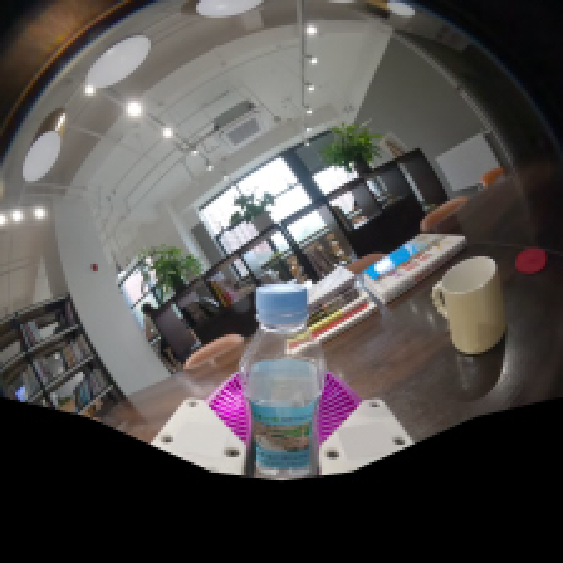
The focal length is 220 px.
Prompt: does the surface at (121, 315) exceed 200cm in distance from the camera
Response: Yes.

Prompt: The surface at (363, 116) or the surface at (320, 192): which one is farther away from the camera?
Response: The surface at (320, 192).

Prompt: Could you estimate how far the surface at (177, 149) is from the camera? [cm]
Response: 362cm.

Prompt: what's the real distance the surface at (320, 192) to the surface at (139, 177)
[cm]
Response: 464cm.

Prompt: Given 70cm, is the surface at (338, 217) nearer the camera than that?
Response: No.

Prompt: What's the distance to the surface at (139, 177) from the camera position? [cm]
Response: 360cm.

